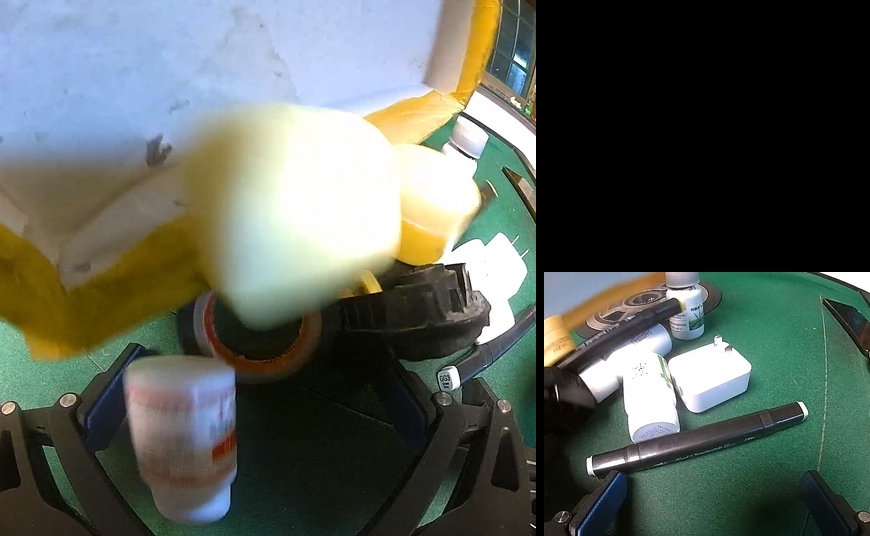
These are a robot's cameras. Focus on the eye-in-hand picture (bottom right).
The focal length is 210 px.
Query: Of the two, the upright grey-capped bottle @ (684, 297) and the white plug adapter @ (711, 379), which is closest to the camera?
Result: the white plug adapter
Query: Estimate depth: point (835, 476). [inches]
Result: ~4.2 inches
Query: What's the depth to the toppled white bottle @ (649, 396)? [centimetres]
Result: ~11.2 centimetres
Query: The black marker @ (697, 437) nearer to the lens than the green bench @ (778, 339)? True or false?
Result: true
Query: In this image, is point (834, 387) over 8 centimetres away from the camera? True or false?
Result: true
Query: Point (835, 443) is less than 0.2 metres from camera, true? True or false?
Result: true
